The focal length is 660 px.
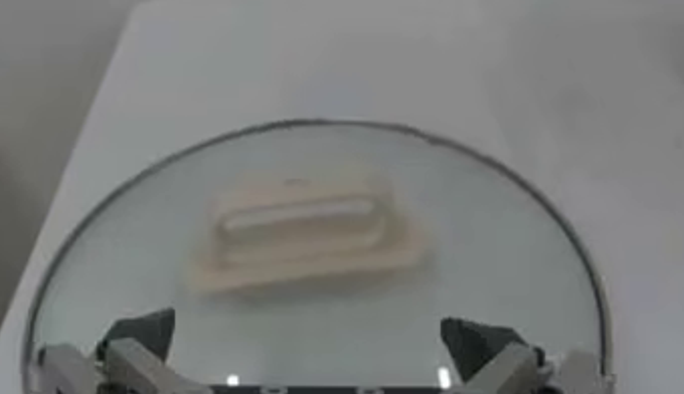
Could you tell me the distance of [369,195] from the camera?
308 mm

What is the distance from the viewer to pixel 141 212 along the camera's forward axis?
1.254ft

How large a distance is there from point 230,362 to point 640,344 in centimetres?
18.6

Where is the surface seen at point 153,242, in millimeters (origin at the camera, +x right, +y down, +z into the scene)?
(-105, 25, 362)

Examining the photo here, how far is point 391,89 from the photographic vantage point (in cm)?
47.9

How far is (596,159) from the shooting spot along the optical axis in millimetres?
412

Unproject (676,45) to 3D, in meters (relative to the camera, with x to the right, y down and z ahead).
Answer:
(0.245, -0.112, 0.508)

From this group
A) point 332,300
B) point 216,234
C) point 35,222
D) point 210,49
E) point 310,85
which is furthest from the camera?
point 35,222

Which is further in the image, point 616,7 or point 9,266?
point 9,266

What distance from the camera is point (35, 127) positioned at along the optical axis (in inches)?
26.82

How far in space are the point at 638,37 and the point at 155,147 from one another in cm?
36.9

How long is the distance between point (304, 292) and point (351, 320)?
0.089 feet

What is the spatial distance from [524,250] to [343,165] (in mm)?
116

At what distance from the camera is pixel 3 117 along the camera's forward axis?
2.196ft

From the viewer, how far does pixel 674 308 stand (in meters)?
0.328

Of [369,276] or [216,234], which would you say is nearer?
[216,234]

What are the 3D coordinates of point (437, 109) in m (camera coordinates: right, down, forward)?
(0.064, -0.060, 0.459)

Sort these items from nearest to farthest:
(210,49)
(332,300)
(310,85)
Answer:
(332,300) < (310,85) < (210,49)

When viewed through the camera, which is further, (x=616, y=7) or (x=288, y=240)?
(x=616, y=7)

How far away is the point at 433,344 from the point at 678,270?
132mm

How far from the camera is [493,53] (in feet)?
1.678

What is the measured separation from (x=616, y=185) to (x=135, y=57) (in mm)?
371

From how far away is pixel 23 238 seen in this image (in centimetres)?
77.0
